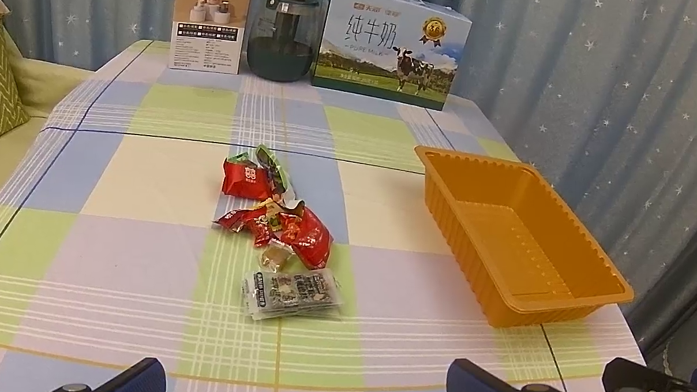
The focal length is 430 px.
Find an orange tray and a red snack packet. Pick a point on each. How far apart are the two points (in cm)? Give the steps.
Orange tray: pixel (531, 263), depth ≈ 51.2 cm
Red snack packet: pixel (246, 179), depth ≈ 47.0 cm
Offset in the image plane ≈ 37.3 cm
Depth offset = 51.2 − 47.0 = 4.2 cm
Distance = √(offset in the image plane² + depth offset²) = √(37.3² + 4.2²) = 37.5 cm
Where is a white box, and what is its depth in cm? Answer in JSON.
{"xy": [213, 0], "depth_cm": 65.0}
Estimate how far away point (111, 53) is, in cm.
115.7
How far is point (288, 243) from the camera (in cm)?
41.0
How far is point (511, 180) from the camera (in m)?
0.578
